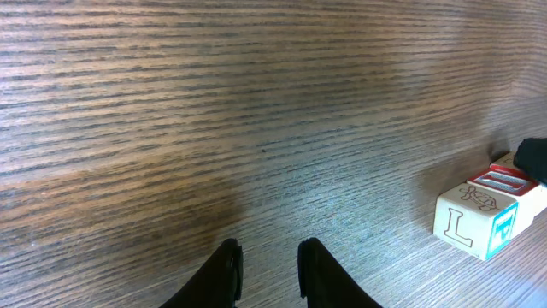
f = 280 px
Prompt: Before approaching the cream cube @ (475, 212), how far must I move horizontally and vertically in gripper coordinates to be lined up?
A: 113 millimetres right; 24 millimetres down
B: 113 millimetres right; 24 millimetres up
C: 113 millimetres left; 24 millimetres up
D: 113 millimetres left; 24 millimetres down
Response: A

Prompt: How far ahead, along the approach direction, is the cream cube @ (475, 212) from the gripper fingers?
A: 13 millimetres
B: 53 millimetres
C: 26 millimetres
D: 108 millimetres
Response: B

